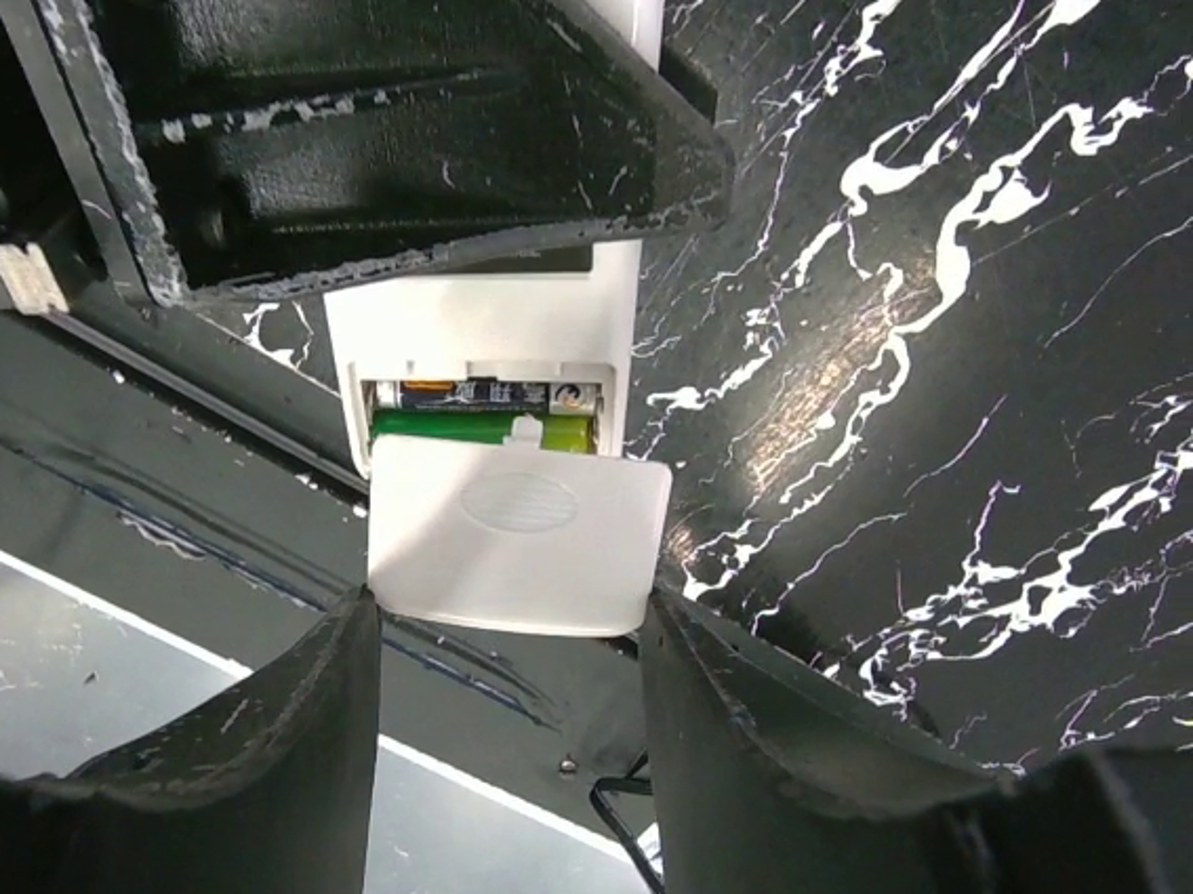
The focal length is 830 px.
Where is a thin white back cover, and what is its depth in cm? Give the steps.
Location: (516, 541)
Endpoints: (369, 515), (658, 544)
Size in the image = sqrt((658 - 369)^2 + (544 - 515)^2) = 290 px
Physical size ≈ 4.8 cm
Distance = focal length * physical size / size in the image = 830 * 4.8 / 290 = 13.7 cm
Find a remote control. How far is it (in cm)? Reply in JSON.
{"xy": [478, 335], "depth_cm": 14.1}
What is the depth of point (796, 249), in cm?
29.6
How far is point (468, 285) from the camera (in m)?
0.135
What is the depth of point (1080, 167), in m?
0.275
